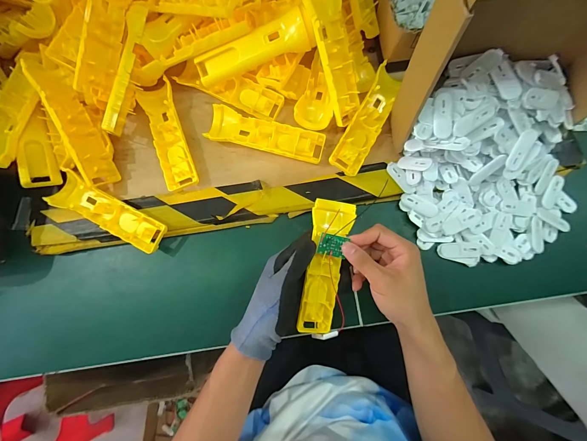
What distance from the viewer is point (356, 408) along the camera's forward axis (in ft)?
1.250

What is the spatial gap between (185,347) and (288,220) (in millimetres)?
217

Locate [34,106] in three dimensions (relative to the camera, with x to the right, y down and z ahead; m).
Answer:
(-0.344, -0.151, 0.370)

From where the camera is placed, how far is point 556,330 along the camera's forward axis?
0.519 meters

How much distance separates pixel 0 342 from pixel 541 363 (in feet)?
3.033

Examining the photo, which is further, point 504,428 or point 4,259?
point 504,428

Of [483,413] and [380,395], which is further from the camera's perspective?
[483,413]

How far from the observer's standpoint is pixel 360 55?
400 mm

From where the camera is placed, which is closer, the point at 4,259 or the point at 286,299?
the point at 286,299

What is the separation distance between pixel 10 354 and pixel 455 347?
48.21 inches

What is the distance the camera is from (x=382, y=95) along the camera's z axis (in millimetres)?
393

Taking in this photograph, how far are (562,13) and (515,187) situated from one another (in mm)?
190

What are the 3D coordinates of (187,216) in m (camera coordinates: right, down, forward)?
(-0.144, -0.006, 0.379)

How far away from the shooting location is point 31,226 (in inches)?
15.45

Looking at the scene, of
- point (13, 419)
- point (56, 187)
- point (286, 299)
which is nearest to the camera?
point (286, 299)

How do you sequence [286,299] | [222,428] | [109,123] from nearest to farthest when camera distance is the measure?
[286,299]
[222,428]
[109,123]

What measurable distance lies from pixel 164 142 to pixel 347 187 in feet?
0.865

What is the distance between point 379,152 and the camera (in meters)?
0.389

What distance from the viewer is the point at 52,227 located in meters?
0.385

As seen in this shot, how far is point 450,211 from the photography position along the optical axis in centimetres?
36.6

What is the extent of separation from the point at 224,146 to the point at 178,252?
164 mm

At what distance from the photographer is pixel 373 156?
388 mm

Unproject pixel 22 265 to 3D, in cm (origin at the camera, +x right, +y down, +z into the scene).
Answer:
(-38.0, 6.3, 39.1)
